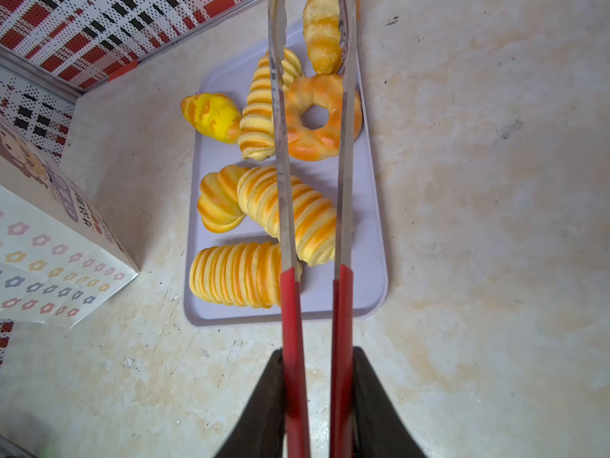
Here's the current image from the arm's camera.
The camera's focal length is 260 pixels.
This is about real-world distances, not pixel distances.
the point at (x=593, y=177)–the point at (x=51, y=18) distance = 925 millimeters.
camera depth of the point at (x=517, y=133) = 220 millimeters.
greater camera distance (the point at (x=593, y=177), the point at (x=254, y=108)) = The point at (x=254, y=108).
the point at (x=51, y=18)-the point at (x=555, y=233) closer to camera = The point at (x=555, y=233).
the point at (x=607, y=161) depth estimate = 188 millimeters.
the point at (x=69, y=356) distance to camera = 464 millimeters.
